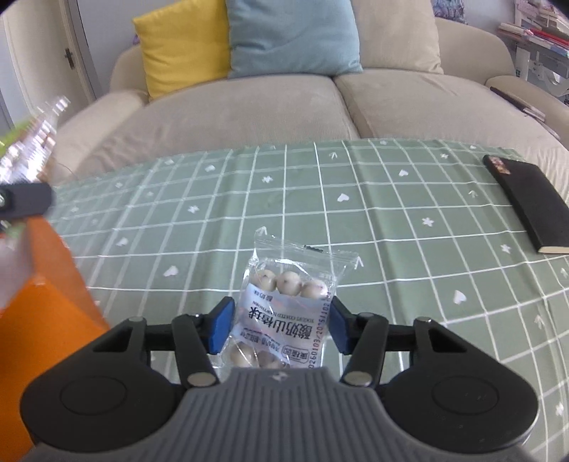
- Depth ordering question: the green checked tablecloth near [356, 220] in front of the surface at [221, 49] relative to the camera?
= yes
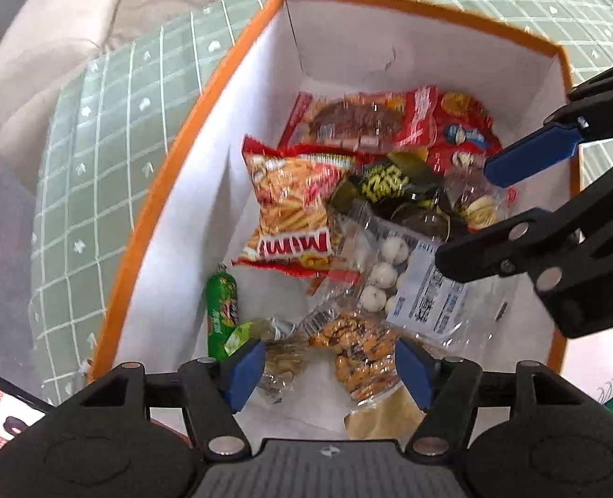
- Depth ordering question: the red fries-print snack bag near [295, 212] in front of the orange box near [151, 212] relative to the camera?
= no
